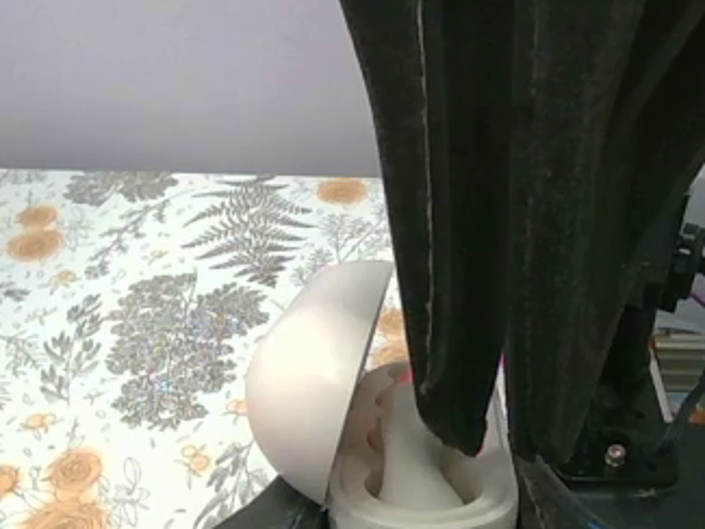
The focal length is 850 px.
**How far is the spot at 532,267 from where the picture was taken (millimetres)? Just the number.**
96

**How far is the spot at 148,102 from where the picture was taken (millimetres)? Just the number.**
760

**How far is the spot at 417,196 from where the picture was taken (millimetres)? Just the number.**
99

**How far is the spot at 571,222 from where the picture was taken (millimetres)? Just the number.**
92

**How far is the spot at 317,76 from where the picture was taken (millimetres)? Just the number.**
731

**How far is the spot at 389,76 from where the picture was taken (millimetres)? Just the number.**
96

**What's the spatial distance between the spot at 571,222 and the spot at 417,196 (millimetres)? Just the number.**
18

